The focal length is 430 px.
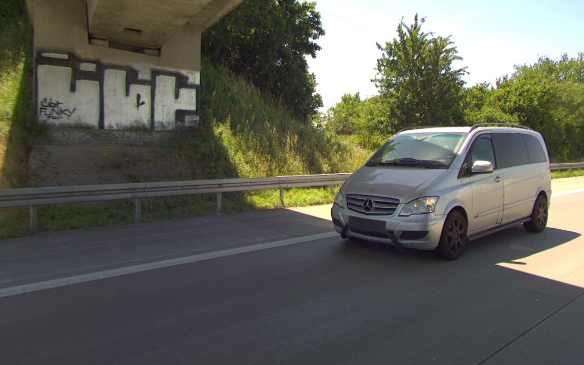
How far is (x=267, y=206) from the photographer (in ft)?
36.7

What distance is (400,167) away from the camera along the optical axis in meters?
6.90

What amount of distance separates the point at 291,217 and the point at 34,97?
9583mm

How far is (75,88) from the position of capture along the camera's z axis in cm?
1403

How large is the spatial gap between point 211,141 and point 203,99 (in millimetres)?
4120

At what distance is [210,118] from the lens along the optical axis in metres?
17.5

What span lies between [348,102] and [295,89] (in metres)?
17.0

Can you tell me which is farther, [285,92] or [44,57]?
[285,92]

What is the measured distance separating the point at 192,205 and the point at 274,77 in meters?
16.4

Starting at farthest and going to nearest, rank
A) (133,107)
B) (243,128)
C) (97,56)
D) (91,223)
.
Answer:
(243,128), (133,107), (97,56), (91,223)

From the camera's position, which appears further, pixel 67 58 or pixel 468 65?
pixel 468 65

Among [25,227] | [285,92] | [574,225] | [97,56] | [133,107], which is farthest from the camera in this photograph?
[285,92]

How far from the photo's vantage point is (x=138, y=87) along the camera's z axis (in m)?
15.5

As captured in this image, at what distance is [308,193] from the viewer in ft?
46.7

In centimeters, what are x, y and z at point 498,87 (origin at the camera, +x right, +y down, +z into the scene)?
(1723, -765, 3618)

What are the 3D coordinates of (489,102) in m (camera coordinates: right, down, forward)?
(14.97, -5.85, 32.94)

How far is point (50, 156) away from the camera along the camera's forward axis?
11762mm

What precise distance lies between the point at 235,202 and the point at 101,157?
4.10 meters

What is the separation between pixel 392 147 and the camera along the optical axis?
7.81 m

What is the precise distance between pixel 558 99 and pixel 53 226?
41.2m

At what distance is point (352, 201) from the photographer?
23.5ft

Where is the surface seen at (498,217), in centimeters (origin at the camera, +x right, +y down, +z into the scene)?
(323, 52, 696)

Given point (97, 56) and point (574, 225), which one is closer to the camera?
point (574, 225)
